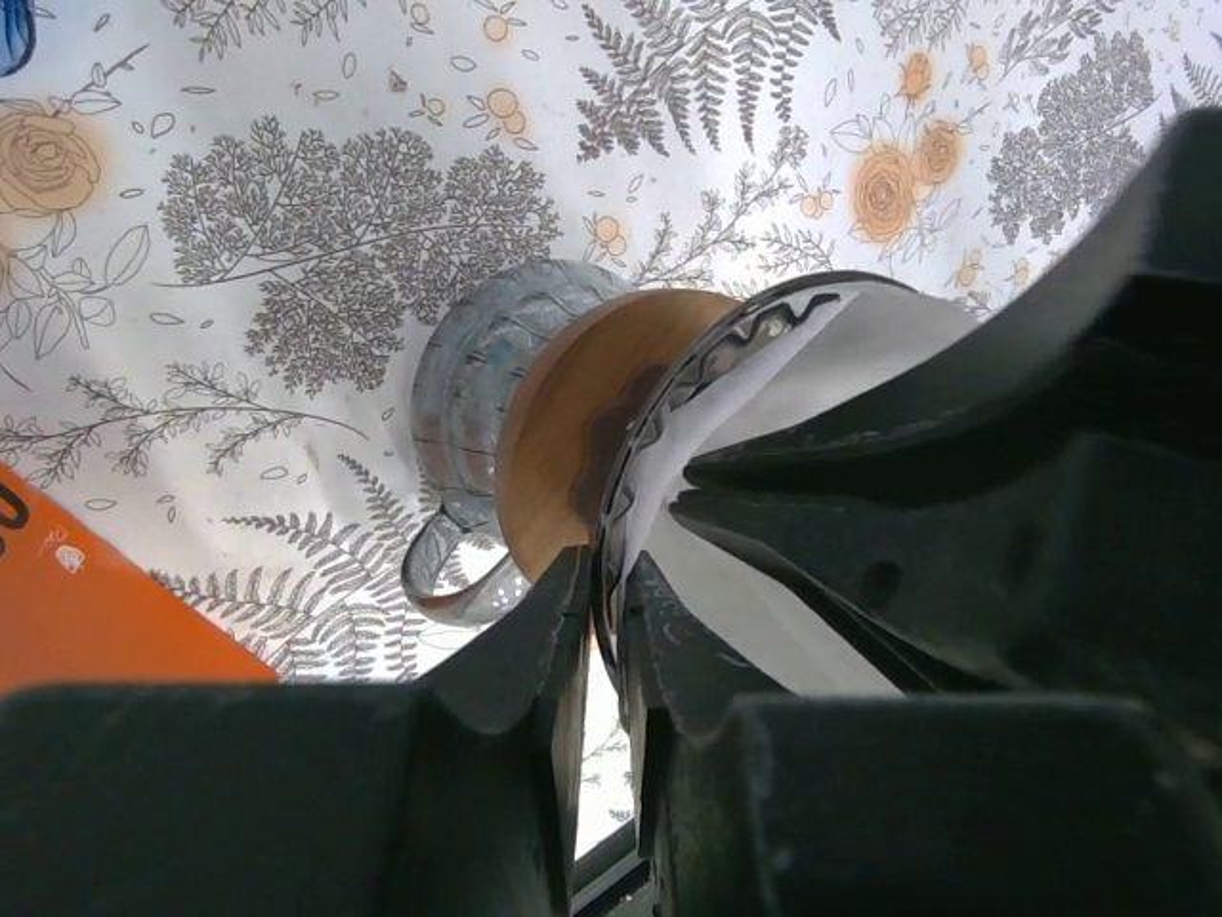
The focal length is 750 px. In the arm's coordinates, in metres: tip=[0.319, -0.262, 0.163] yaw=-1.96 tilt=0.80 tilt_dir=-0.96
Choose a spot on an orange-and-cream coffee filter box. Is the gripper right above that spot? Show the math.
Orange-and-cream coffee filter box: at (86, 616)
Where the gripper would land: (517, 506)
Gap right in the picture ≈ -0.102 m
Gap up in the picture ≈ -0.038 m
Picture right, in the arm's axes = (cos(yaw), sin(yaw)) = (cos(-1.96), sin(-1.96)) = (-0.379, -0.925)
Picture up, in the arm's axes = (-sin(yaw), cos(yaw)) = (0.925, -0.379)
Move = gap right × picture right + gap up × picture up = -0.102 × (-0.379, -0.925) + (-0.038) × (0.925, -0.379) = (0.004, 0.109) m
Goal = tip + move = (0.319, -0.262) + (0.004, 0.109) = (0.323, -0.153) m
Length of the move = √(0.004² + 0.109²) = 0.109 m
Lined up (within 0.02 m)? 0.109 ≥ 0.02, so no
